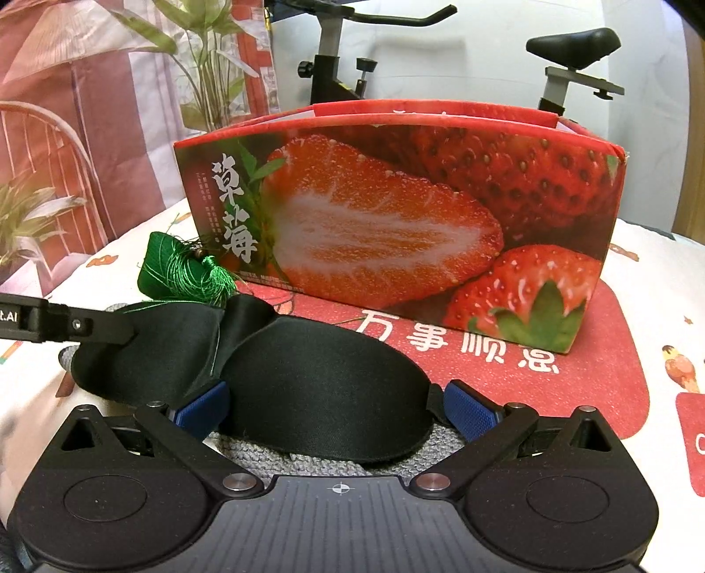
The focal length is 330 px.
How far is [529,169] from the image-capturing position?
0.12 metres

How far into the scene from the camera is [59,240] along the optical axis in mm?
337

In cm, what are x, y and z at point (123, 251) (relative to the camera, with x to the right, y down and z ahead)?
(-30.1, -8.0, 38.6)

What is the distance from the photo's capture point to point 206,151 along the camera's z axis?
20.6 centimetres

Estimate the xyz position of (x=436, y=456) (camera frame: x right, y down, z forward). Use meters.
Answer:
(0.040, 0.060, 0.120)

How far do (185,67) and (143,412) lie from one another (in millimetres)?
639

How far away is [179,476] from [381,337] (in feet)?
0.53

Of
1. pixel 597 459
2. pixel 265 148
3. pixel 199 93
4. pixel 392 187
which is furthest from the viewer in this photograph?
pixel 199 93

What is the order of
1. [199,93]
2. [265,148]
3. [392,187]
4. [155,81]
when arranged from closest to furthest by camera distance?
[392,187]
[265,148]
[155,81]
[199,93]

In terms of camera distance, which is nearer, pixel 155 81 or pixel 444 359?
pixel 444 359

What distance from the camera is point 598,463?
5.0 centimetres

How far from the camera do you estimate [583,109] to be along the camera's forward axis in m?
0.65

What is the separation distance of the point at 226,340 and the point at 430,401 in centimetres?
9.8

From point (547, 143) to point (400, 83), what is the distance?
101.8 centimetres

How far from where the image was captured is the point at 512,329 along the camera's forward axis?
17.8cm

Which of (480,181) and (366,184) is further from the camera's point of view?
(366,184)

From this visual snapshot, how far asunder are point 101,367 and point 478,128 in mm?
223

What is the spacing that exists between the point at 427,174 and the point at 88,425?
0.561ft

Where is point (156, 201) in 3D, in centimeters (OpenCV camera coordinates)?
(-31.5, -18.6, 48.7)

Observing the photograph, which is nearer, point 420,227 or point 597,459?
point 597,459

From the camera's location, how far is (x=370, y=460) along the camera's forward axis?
119 millimetres

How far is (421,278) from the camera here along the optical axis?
19.0 centimetres

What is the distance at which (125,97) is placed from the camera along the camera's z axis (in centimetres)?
36.2
